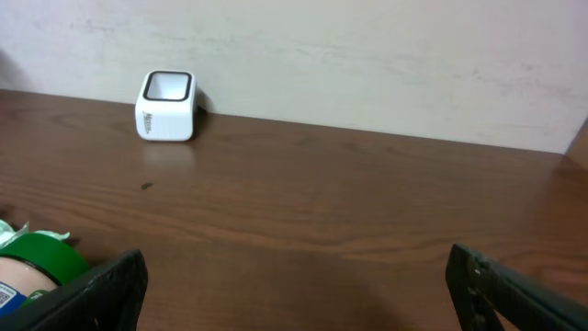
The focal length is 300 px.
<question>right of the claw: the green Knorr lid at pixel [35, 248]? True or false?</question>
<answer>false</answer>
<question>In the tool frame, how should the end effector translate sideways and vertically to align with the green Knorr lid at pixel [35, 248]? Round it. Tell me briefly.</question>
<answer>Go 19 centimeters to the left and 7 centimeters down.</answer>
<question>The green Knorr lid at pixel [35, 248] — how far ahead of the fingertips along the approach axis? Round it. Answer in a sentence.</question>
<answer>The forward distance from the fingertips along the tool axis to the green Knorr lid at pixel [35, 248] is 10 centimeters.</answer>
